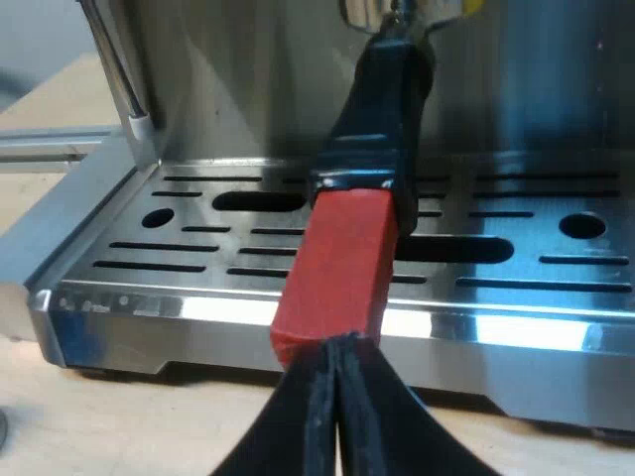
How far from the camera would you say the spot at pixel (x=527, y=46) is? 11.2 inches
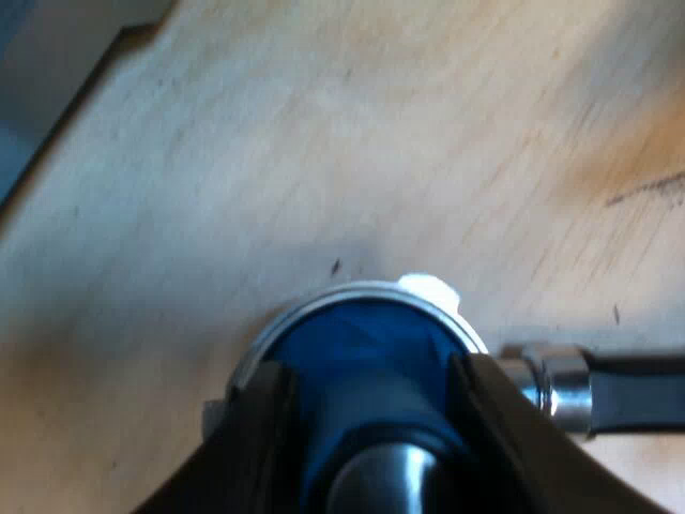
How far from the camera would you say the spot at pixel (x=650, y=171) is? 7.1 inches
